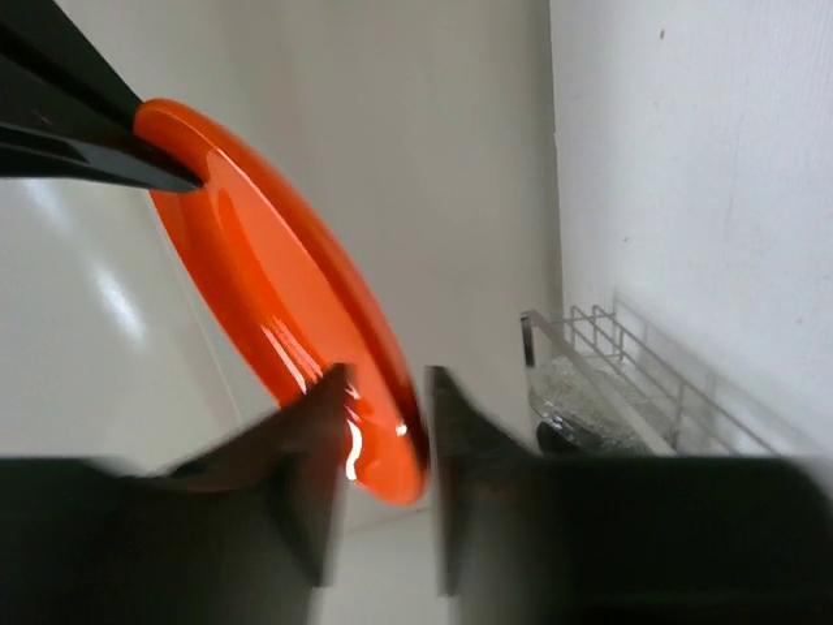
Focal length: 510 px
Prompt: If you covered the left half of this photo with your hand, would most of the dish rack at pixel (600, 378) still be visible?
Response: yes

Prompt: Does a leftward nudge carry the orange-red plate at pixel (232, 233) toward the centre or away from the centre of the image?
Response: away from the centre

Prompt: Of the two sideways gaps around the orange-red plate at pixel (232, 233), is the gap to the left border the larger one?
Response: no

